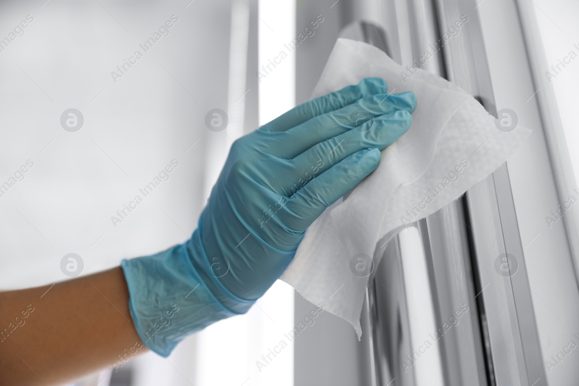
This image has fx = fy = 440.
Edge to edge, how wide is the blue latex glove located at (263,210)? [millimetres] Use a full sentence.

Width-wise, the blue latex glove located at (263,210) comes in at 76 mm.

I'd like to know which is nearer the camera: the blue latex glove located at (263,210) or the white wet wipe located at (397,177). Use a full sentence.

Depth-wise, of the blue latex glove located at (263,210) and the white wet wipe located at (397,177), the nearer is the white wet wipe.

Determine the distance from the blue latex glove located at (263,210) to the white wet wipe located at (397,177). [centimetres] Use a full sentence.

The distance from the blue latex glove located at (263,210) to the white wet wipe located at (397,177) is 9.8 cm.

